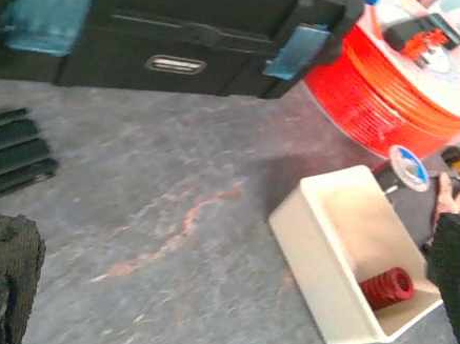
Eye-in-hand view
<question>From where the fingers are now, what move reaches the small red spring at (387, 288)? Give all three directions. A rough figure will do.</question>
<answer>14 cm to the right; 25 cm down; 21 cm forward</answer>
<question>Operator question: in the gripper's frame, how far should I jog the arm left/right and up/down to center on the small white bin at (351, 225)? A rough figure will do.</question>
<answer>12 cm to the right; 24 cm down</answer>
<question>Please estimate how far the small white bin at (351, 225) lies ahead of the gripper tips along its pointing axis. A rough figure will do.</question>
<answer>29 cm</answer>
